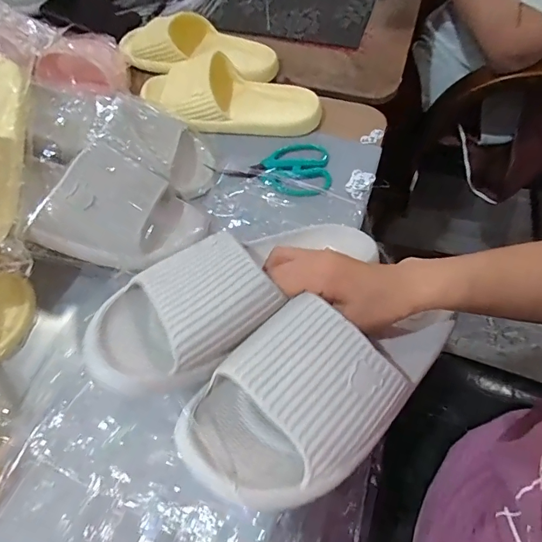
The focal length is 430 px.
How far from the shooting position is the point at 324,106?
61.6cm

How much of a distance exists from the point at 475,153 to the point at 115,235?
79.8cm

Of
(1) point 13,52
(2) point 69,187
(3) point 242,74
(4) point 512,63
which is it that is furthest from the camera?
(4) point 512,63

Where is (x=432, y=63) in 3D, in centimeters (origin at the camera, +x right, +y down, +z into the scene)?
(32.5, -41.8, 85.6)

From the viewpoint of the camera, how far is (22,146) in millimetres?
443

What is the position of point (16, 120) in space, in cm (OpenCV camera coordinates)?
(-25.8, -15.3, 44.5)

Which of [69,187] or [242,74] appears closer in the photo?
[69,187]

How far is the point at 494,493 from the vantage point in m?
0.322

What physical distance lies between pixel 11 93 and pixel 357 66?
460 mm

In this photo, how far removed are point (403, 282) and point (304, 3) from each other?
2.169ft

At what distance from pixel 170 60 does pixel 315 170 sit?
0.297 metres

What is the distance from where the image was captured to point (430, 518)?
1.343ft

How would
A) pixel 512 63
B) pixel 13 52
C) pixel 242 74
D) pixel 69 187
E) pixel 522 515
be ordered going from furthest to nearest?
pixel 512 63 > pixel 242 74 > pixel 13 52 > pixel 69 187 > pixel 522 515

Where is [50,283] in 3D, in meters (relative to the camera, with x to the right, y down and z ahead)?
(-0.242, 0.014, 0.483)

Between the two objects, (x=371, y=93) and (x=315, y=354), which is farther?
(x=371, y=93)

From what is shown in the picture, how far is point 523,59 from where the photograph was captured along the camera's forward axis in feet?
2.423

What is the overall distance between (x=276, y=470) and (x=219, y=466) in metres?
0.038

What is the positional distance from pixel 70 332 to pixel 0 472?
0.131 metres

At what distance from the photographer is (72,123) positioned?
0.495 meters

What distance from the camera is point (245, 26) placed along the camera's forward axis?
751mm

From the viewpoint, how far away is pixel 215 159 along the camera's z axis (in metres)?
0.557

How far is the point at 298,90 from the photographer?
1.961 ft
